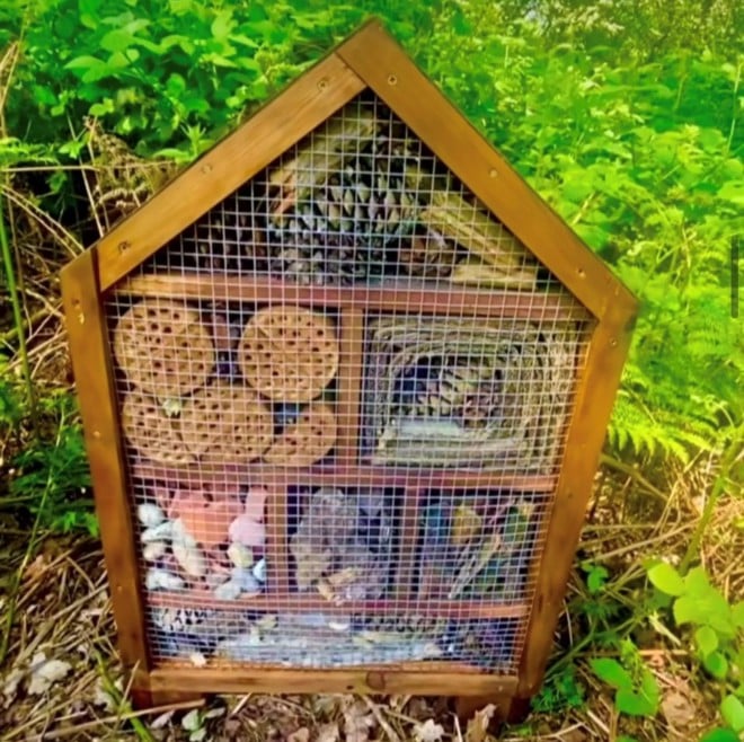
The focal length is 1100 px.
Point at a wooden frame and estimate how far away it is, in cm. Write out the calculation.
Location: (507, 208)
Opposite edges: (338, 687), (372, 21)
Span in pixels = sqrt((372 - 338)**2 + (687 - 21)**2) = 667 px
Real span ~ 71.0 cm
Depth = focal length * real span / span in pixels = 1100 * 71.0 / 667 = 117.1 cm
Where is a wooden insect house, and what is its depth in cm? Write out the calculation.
Location: (344, 399)
Opposite edges: (316, 687), (378, 27)
Span in pixels = sqrt((378 - 316)**2 + (687 - 27)**2) = 663 px
Real span ~ 75.1 cm
Depth = focal length * real span / span in pixels = 1100 * 75.1 / 663 = 124.6 cm
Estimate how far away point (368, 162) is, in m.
1.13
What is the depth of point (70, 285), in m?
1.15
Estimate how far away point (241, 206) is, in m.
1.14
